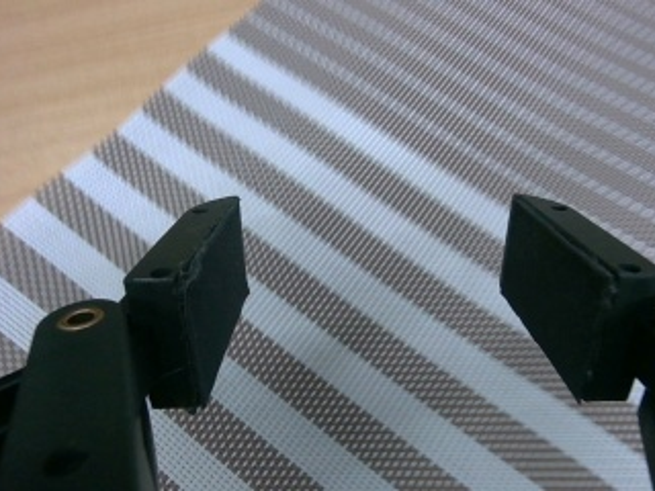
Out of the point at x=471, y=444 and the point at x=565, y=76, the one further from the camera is the point at x=565, y=76.
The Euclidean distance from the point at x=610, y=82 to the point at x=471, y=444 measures 16.0 cm.
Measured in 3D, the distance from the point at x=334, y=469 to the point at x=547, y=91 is 16.8 cm.
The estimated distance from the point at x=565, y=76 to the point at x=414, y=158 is 7.9 cm.
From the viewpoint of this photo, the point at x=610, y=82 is 18.3 cm away.
